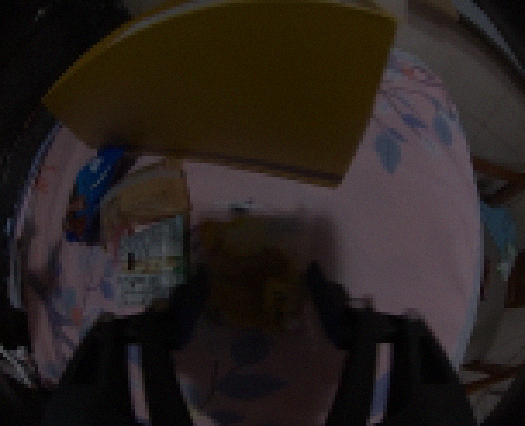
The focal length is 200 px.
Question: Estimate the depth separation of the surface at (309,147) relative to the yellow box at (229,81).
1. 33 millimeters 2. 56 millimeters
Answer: 1.

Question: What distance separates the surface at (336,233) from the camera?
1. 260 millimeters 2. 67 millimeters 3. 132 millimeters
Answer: 3.

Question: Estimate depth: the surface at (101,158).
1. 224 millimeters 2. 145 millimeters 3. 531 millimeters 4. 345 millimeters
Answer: 2.

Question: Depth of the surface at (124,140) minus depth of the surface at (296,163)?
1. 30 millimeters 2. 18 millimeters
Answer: 1.

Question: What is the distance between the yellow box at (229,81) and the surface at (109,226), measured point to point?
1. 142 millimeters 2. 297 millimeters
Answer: 1.

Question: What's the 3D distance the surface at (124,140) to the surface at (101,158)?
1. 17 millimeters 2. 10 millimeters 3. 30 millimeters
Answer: 3.

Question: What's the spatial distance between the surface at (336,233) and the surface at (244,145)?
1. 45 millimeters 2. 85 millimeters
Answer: 2.

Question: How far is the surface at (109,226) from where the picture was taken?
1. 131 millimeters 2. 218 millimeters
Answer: 1.

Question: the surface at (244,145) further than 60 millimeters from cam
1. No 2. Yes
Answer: 2.

